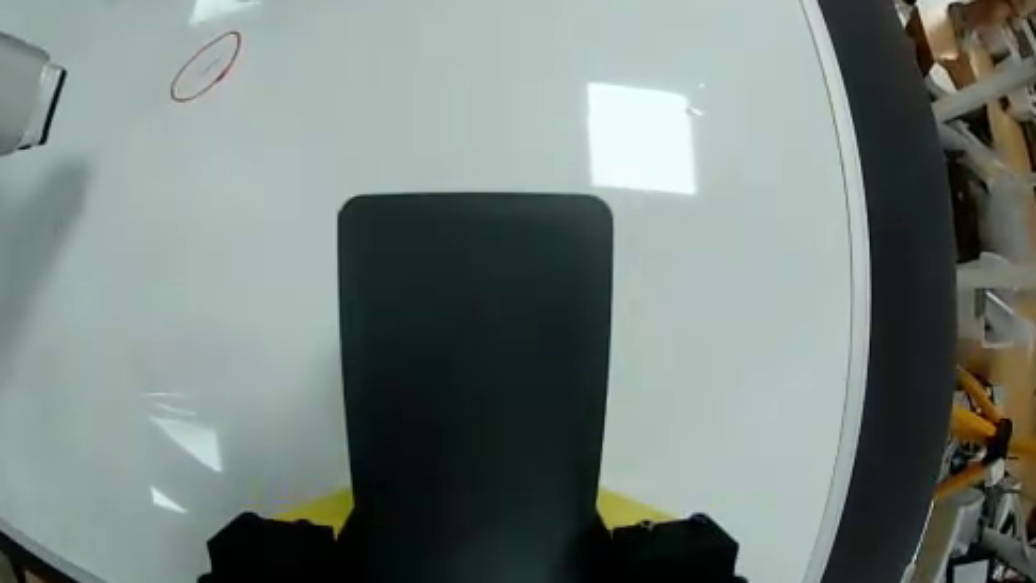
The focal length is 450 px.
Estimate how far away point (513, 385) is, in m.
0.08
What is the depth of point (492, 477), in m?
0.09
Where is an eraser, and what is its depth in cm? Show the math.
Position in the image: (475, 430)
Opposite edges: (347, 433), (603, 433)
Apparent size = 603 − 347 = 256 px
Physical size ≈ 5.0 cm
Distance = focal length × physical size ÷ apparent size = 450 × 5.0 ÷ 256 = 8.8 cm
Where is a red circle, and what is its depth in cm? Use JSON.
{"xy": [201, 69], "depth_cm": 17.5}
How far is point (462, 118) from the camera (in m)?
0.17
